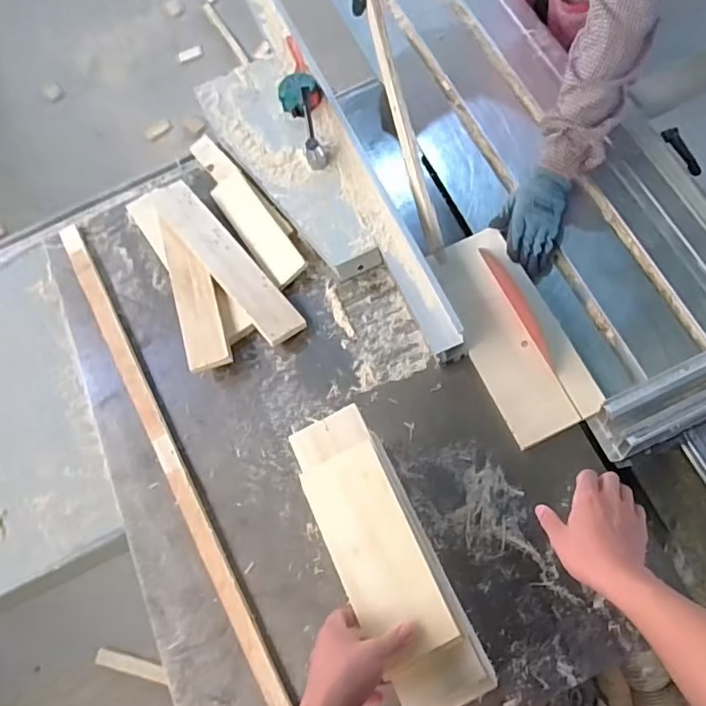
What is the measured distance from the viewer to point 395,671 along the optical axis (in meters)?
0.521

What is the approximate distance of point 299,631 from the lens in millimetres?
669

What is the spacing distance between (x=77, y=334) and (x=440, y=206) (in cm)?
58.3

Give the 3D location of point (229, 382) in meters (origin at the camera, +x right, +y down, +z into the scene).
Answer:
(-0.173, 0.050, 0.861)

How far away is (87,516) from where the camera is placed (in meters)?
0.785

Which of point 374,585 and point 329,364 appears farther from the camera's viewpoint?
point 329,364

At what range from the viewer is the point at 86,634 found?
1246mm

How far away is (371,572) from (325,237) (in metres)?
0.517

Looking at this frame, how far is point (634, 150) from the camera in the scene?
2.895 ft

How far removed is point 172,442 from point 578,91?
75.3 cm

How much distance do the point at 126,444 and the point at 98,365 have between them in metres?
0.136

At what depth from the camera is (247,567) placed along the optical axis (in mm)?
722

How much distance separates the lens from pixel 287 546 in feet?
2.379

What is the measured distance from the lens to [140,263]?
38.49 inches

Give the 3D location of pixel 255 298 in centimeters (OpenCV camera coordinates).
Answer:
(-13.5, -7.3, 88.2)

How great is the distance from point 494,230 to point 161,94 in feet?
5.489

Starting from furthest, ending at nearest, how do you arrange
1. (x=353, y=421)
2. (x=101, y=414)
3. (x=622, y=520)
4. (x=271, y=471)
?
(x=101, y=414), (x=271, y=471), (x=353, y=421), (x=622, y=520)

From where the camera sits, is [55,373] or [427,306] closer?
[427,306]

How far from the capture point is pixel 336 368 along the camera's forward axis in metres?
0.839

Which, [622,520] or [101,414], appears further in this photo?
[101,414]

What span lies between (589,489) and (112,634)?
1161mm

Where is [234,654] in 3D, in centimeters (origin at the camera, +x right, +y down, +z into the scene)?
(-14.1, 36.8, 66.4)

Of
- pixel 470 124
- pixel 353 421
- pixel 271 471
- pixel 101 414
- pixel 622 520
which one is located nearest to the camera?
pixel 622 520
